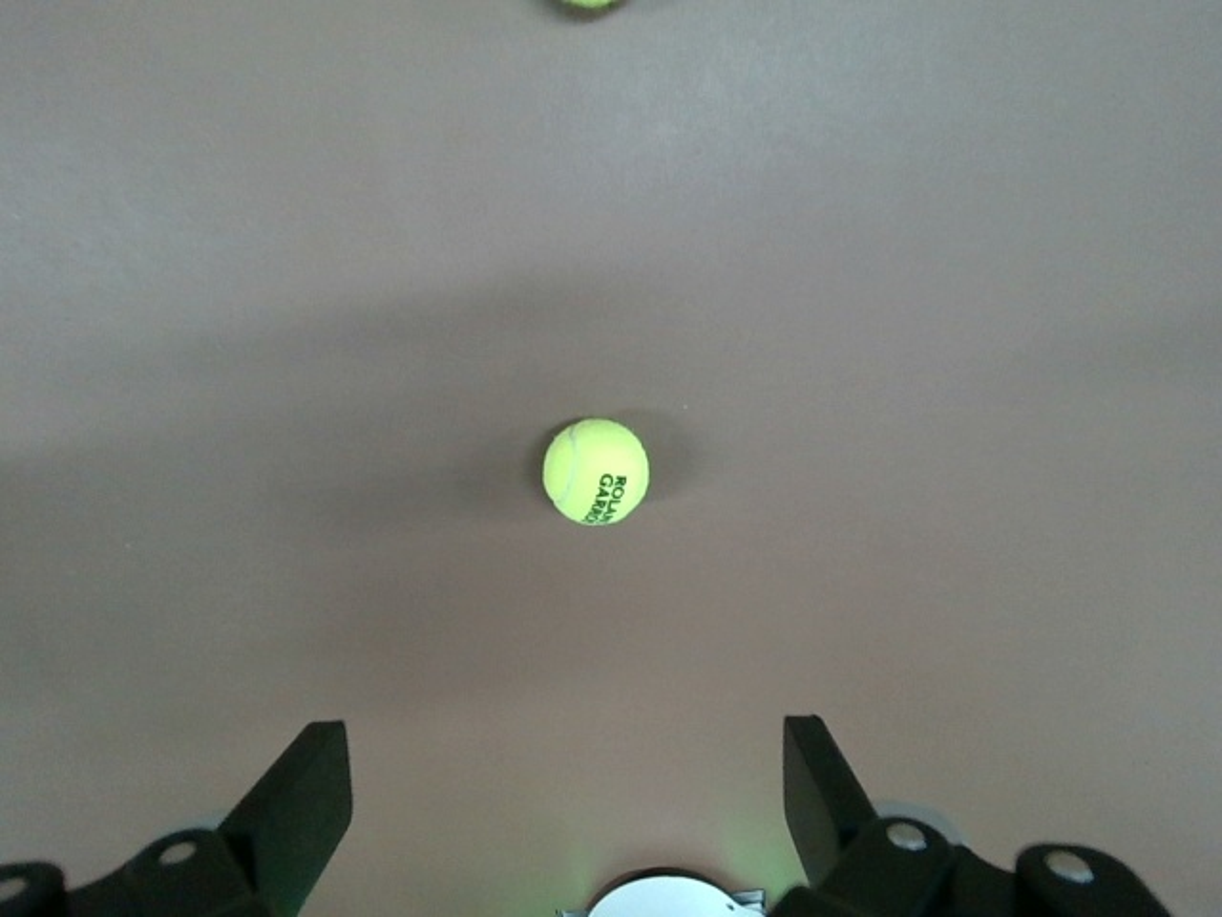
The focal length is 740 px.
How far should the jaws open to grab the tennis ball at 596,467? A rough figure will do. 7 cm, roughly.
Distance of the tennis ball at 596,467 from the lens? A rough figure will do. I'd say 45 cm.
